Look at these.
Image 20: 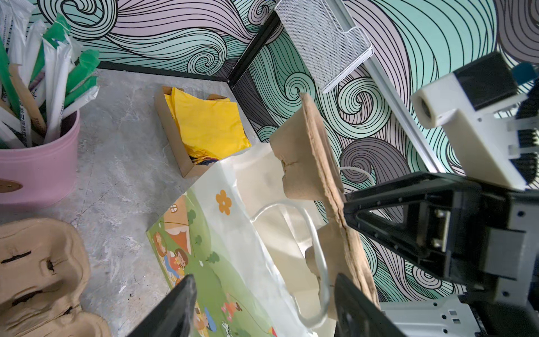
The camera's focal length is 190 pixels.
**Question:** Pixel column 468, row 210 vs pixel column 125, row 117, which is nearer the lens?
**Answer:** Pixel column 468, row 210 is nearer.

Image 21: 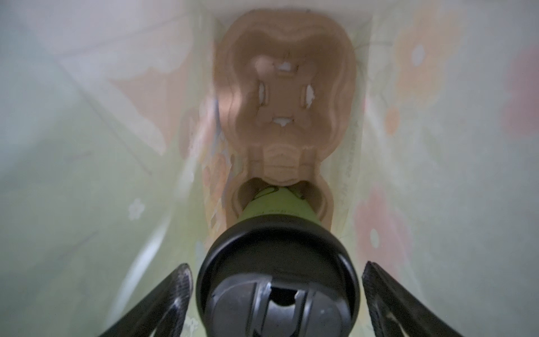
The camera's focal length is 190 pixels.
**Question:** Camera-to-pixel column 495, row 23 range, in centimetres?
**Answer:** About 17.7 cm from the camera.

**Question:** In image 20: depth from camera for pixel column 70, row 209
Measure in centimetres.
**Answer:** The camera is 29.7 cm from pixel column 70, row 209.

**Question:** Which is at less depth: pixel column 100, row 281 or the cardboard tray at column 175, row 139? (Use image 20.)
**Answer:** Pixel column 100, row 281 is nearer.

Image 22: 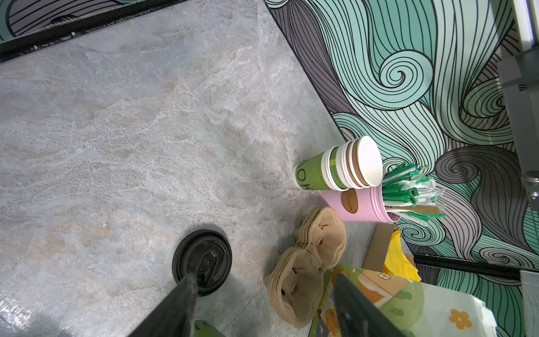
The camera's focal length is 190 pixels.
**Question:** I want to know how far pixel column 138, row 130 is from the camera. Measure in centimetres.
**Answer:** Looks like 28.4 cm.

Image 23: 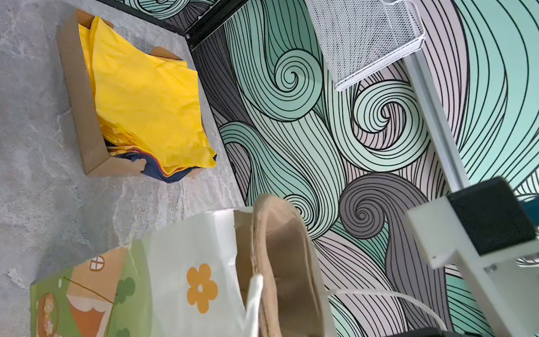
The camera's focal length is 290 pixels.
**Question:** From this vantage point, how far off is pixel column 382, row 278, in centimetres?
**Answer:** About 64.5 cm.

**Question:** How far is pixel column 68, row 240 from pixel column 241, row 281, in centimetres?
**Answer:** About 28.0 cm apart.

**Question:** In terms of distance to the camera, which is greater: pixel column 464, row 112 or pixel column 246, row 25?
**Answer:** I'd go with pixel column 246, row 25.

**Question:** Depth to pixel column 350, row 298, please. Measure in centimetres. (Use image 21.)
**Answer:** 8.8 cm from the camera.

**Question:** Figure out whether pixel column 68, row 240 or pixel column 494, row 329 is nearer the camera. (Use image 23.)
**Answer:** pixel column 494, row 329

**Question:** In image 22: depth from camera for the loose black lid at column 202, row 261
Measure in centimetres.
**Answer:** I'd say 27.9 cm.

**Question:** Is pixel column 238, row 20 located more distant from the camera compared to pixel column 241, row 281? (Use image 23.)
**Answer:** yes

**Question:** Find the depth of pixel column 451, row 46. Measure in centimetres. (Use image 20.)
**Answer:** About 45.2 cm from the camera.

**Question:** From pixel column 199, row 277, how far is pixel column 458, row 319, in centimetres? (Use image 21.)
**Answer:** 39.1 cm

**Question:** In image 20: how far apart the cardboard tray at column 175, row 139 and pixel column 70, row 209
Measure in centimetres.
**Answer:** About 21.3 cm apart.

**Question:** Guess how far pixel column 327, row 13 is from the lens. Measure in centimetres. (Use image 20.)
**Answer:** Depth: 50.0 cm.

